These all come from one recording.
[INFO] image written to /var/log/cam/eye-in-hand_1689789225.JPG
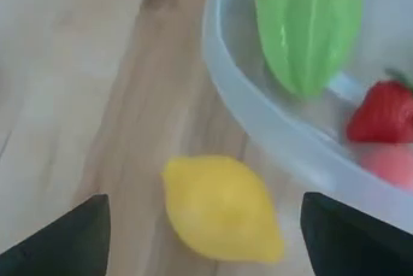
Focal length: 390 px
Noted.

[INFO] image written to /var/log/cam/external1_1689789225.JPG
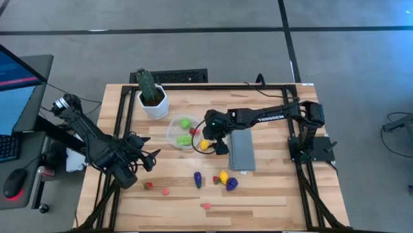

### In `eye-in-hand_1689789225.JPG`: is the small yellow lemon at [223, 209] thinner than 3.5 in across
Yep

